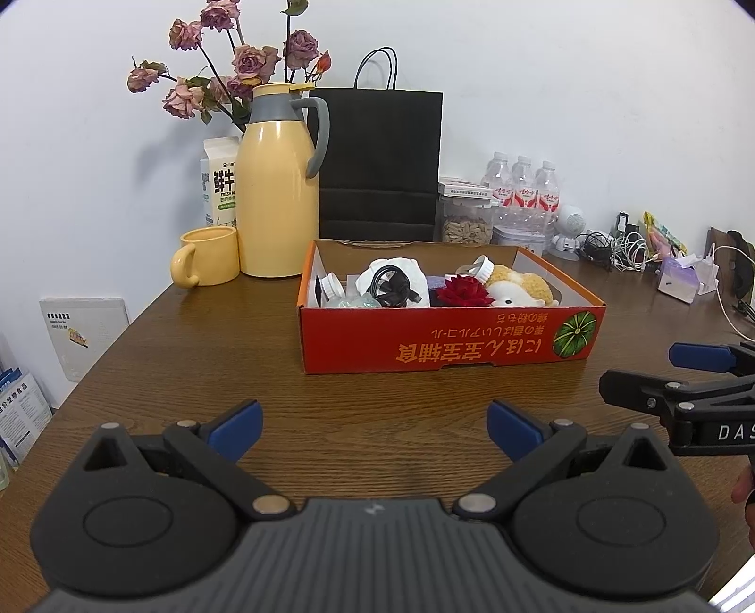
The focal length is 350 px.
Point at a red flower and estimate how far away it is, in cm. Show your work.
Pixel: (462, 290)
Endpoints: (436, 290), (487, 292)
Size in pixels = sqrt((487 - 436)^2 + (292 - 290)^2) = 51 px
True size ≈ 5.6 cm
Depth = focal length * true size / size in pixels = 350 * 5.6 / 51 = 38.4 cm
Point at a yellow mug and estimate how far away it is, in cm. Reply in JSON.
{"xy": [208, 256], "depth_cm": 49.8}
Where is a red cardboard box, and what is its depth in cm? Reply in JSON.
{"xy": [339, 339], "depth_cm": 31.3}
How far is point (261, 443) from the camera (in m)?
0.249
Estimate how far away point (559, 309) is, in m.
0.324
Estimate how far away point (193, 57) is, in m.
0.570
